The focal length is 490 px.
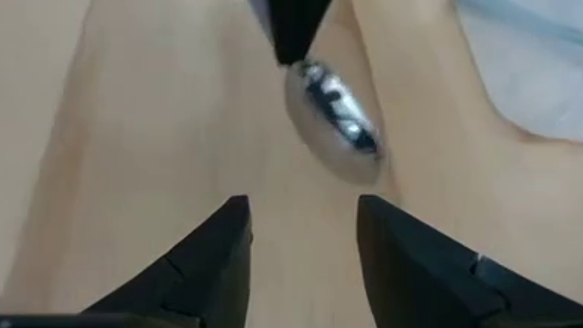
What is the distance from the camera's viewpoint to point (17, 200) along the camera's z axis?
163 mm

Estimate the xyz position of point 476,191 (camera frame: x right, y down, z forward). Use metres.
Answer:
(0.079, 0.012, 0.214)

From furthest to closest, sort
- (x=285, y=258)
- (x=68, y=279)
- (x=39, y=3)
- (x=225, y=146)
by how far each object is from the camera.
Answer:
(x=39, y=3) > (x=225, y=146) > (x=285, y=258) > (x=68, y=279)

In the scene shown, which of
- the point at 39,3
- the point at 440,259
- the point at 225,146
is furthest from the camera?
the point at 39,3

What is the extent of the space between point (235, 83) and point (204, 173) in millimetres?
51

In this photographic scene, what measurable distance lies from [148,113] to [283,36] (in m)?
0.07

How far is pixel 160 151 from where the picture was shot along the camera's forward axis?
188 millimetres

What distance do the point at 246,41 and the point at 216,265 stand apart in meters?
0.18

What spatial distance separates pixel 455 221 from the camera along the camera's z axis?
7.95 inches

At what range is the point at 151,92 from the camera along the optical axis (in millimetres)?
203

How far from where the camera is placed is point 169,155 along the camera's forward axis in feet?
0.62

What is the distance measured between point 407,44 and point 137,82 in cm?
14.4

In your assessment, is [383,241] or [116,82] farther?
[116,82]

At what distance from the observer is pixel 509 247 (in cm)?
20.1

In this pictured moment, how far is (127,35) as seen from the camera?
219 millimetres

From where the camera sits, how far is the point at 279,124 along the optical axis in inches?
8.26

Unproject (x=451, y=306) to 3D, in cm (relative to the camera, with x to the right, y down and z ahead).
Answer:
(2.2, 1.9, 6.9)

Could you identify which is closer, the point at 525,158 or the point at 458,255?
the point at 458,255

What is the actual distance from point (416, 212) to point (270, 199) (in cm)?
6.0

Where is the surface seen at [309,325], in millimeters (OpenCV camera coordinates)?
(6, 53, 164)

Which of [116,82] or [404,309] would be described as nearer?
[404,309]

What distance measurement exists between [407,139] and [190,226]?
106mm

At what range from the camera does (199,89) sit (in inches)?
8.29
